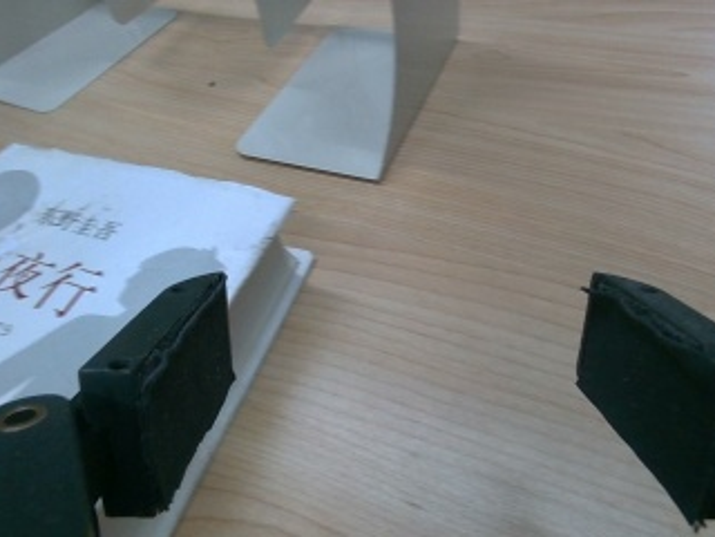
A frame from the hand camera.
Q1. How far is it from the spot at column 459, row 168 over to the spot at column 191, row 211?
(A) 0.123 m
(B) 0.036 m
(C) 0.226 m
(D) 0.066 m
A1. (A)

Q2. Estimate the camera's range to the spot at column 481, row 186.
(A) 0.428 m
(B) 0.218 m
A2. (B)

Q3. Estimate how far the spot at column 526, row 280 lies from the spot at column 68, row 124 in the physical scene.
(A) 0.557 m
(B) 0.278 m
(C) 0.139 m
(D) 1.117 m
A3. (B)

